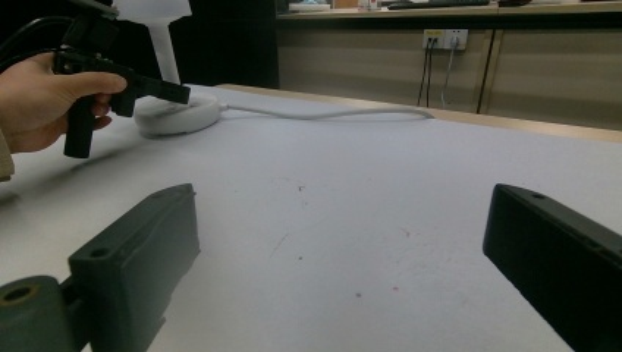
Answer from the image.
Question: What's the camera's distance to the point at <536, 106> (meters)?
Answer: 1.262

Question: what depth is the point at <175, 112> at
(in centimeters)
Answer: 40.9

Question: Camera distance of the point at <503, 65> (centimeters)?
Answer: 125.4

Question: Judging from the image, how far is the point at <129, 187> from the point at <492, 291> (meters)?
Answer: 0.309

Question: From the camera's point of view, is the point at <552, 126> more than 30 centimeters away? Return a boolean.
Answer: True

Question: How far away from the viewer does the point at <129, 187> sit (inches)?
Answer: 12.0

